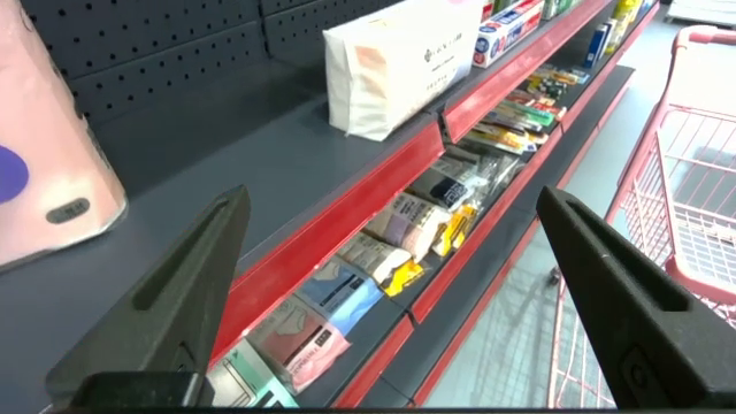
Q: Which one is farther, camera-wise: the white tissue pack near (396,63) or the pink roll pack near (46,150)? Tell me briefly.
A: It's the white tissue pack.
Q: How much greater is the camera distance to point (602,44) than to point (138,99)? Tell me briefly.
A: By about 38.7 in.
Q: Check if point (392,244) is closer to camera than point (566,397).
A: Yes.
Q: Measured from the camera, is point (560,116) farther than point (23,259)?
A: Yes.
Q: Are the camera and point (68,248) separated by more than 5 in?
A: Yes.
